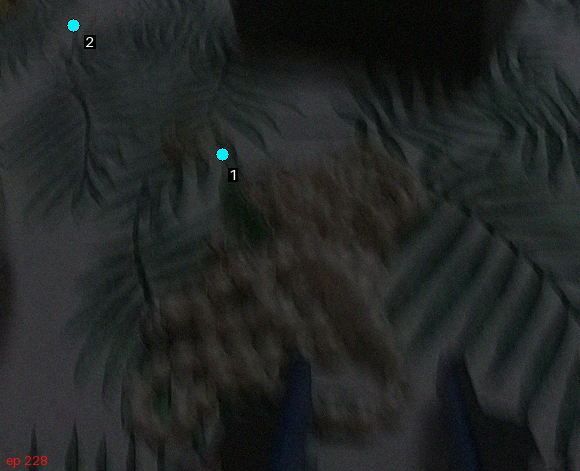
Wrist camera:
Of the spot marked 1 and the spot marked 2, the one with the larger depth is the spot marked 2.
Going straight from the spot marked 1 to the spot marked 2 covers 22.6cm.
